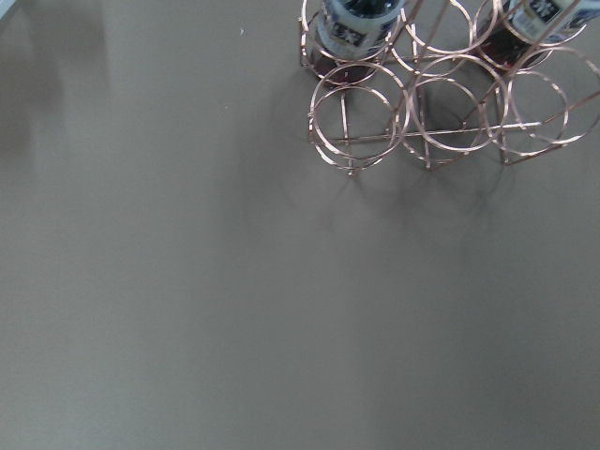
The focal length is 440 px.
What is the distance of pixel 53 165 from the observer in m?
0.494

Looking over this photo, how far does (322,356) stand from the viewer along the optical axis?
486mm

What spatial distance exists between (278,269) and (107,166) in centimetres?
22.7

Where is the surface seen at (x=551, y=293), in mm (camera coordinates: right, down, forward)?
(282, 75, 489)

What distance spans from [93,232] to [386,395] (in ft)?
1.232

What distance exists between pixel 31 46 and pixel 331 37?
1.202 ft

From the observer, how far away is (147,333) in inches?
19.18

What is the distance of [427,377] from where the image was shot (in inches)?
19.10

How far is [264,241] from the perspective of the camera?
19.35 inches

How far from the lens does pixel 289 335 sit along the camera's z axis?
0.487 metres

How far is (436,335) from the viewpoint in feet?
1.598

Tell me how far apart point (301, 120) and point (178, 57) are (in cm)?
15.8

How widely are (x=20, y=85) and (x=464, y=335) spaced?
0.579 meters

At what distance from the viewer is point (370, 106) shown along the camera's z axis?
49.8cm

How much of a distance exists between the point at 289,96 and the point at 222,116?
0.079 metres

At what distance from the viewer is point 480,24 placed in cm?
49.8

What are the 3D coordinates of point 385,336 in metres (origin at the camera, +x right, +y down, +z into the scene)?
(0.095, 0.121, 0.487)

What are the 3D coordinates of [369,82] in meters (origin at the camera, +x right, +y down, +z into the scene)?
(0.079, -0.166, 0.499)
